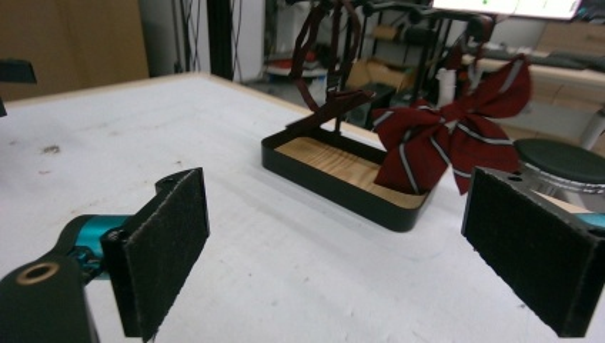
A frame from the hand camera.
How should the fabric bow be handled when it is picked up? Grasp it gently at its centre so that its loops are not crushed.
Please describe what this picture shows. A robotic gripper faces a white table bearing a shallow, dark-rimmed tray with a wooden-looking base and a dark red bow with pale stripes at one end, with a cluttered room behind.
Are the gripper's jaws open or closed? Open, holding nothing
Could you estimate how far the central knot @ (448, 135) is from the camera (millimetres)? 278 millimetres
